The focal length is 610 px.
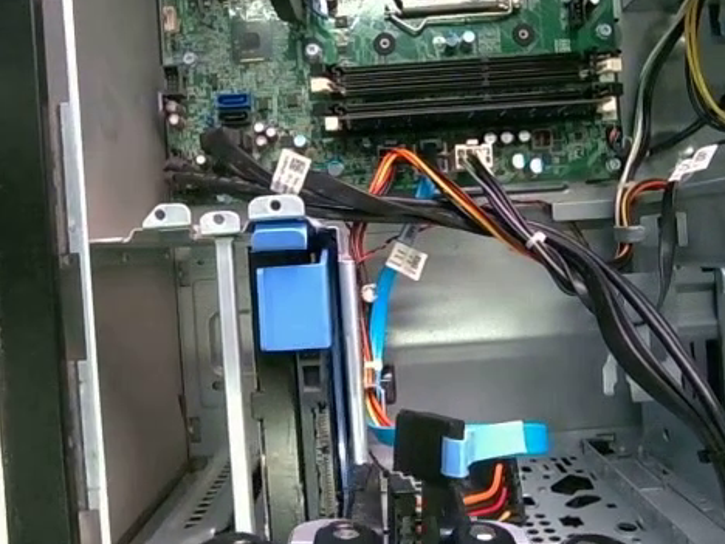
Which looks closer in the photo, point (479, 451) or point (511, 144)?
point (479, 451)

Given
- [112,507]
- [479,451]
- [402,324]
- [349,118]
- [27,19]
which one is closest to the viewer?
[479,451]

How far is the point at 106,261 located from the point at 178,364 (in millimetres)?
105

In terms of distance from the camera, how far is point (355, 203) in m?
0.263

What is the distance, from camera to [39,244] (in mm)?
173

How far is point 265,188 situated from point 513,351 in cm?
17.2

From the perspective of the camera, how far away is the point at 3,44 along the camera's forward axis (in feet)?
0.559

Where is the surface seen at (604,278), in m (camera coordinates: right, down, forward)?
(0.102, 0.003, 0.257)

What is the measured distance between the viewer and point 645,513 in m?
0.257

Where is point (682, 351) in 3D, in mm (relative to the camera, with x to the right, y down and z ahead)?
(123, 30, 234)

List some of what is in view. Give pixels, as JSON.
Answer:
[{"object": "black cable connector", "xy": [420, 440]}]

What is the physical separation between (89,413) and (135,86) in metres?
0.166

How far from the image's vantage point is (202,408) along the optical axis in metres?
0.346

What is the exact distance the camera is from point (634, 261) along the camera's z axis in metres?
0.308

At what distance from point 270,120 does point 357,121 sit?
51mm

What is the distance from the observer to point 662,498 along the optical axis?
275mm

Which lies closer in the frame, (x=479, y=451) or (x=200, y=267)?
(x=479, y=451)

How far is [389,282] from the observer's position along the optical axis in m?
0.293
